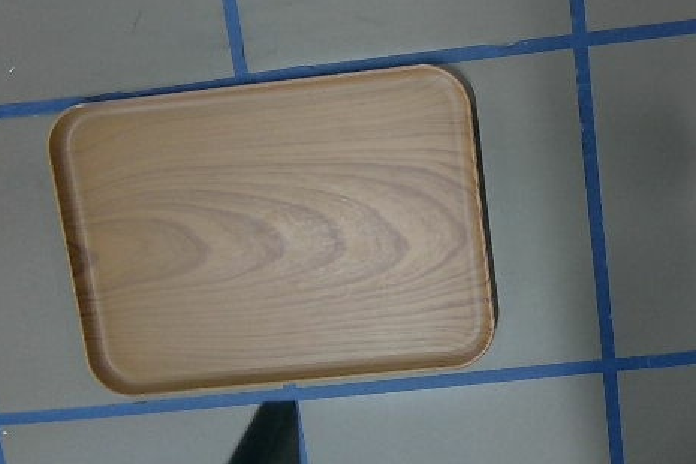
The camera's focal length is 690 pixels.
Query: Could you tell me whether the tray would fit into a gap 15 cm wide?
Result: nope
